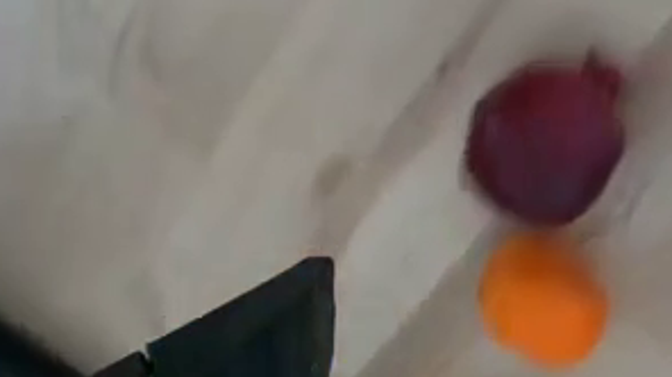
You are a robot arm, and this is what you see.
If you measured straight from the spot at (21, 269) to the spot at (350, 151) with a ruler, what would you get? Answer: Approx. 17.8 cm.
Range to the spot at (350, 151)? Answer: Approx. 27.2 cm.
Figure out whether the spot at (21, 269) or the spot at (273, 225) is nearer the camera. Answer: The spot at (273, 225).
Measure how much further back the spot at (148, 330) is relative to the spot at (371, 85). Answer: Approx. 9.8 cm.
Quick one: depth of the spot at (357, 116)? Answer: Approx. 26.4 cm.
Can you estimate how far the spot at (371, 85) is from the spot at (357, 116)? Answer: Approx. 1.4 cm.
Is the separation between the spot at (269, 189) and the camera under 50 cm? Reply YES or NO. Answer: YES.
